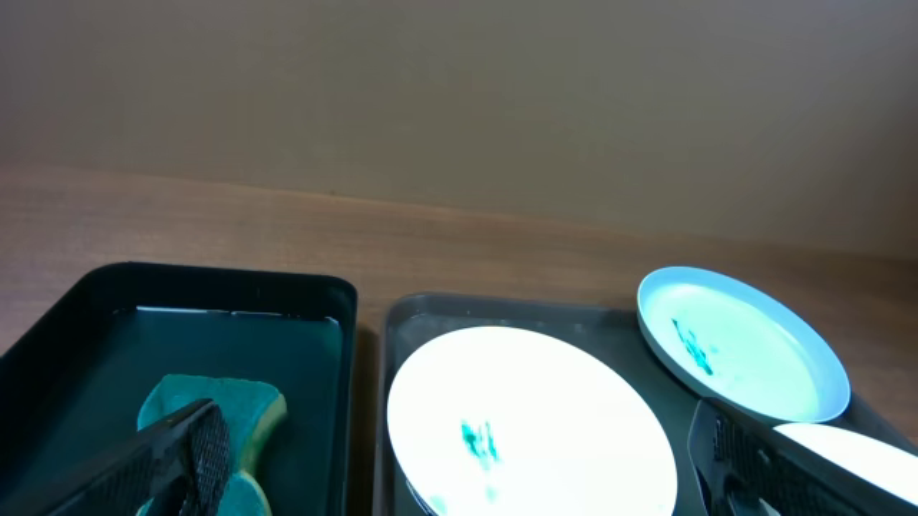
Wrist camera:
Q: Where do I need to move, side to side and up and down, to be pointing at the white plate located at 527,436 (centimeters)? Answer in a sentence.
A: The horizontal and vertical correction to target the white plate located at 527,436 is 4cm to the right and 17cm down.
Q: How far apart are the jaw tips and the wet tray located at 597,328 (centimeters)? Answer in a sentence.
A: The gap from the gripper tips to the wet tray located at 597,328 is around 37cm.
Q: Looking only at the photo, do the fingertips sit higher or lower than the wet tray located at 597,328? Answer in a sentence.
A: In the photo, the fingertips appear lower than the wet tray located at 597,328.
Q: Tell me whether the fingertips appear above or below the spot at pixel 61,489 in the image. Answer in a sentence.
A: In the image, the fingertips are above the spot at pixel 61,489.
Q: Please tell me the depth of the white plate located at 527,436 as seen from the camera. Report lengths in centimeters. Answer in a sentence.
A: The photo places the white plate located at 527,436 at a depth of 31cm.
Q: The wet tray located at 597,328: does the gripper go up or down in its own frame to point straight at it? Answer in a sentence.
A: To aim directly at the wet tray located at 597,328, the end effector must shift, in its own frame, down.
